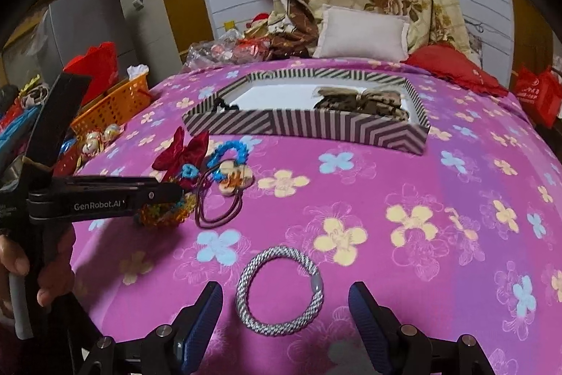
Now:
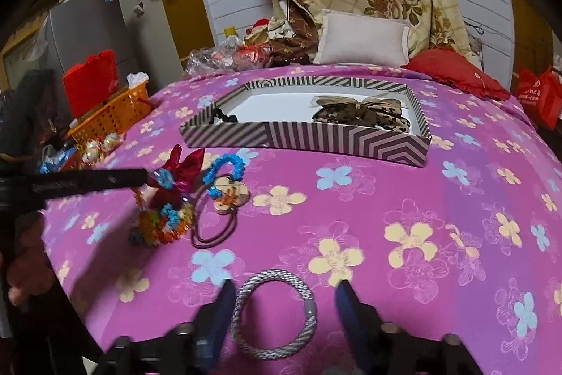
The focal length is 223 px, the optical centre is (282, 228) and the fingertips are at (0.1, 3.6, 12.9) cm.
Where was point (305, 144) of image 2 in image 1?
[308, 131]
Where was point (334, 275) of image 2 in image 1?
[339, 252]
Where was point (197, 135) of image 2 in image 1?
[201, 123]
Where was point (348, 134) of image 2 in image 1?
[350, 122]
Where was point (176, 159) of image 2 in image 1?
[179, 142]
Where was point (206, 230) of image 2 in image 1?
[211, 211]
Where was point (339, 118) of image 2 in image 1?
[341, 108]
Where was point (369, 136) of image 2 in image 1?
[370, 124]
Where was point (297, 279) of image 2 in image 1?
[303, 256]
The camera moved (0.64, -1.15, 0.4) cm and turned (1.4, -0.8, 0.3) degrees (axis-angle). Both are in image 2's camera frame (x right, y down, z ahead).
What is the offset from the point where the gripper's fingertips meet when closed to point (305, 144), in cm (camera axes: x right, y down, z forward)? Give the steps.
Same point in image 1: (308, 131)
Lens distortion: small
Without the rotation = (308, 131) rotated by (-1.4, 0.8, -0.3) degrees = (310, 137)
Disparity in y = 137 - 144 = -7 px, too small to triangulate
Estimated depth: about 23.9 cm
Right of the camera: about 2.7 cm
Down from the camera: about -9.5 cm
Offset = (right, down, depth) - fingertips = (2.7, -9.5, 23.9) - (0.1, 3.6, 12.9) = (2.6, -13.1, 11.0) cm
Is that point where the fingertips would close? no
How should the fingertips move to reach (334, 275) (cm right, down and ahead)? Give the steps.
Same point in image 1: (339, 252)
Lens distortion: small
Without the rotation = (339, 252) rotated by (-1.4, 0.8, -0.3) degrees = (343, 257)
Disparity in y = 257 - 275 = -18 px
Pixels from centre = 257 - 228 = 29 px
Depth = (focal length * move down - pixels from centre * move ahead) / disparity = (223 * (-1.15) - 29 * 0.4) / (-18) = (-256.45 - 11.6) / (-18) = -268.05 / (-18) = 14.9 cm
Right of the camera: about 3.7 cm
Down from the camera: about 3.2 cm
Offset = (right, down, depth) - fingertips = (3.7, 3.2, 14.9) - (0.1, 3.6, 12.9) = (3.6, -0.4, 2.0) cm
Is that point where the fingertips would close? no
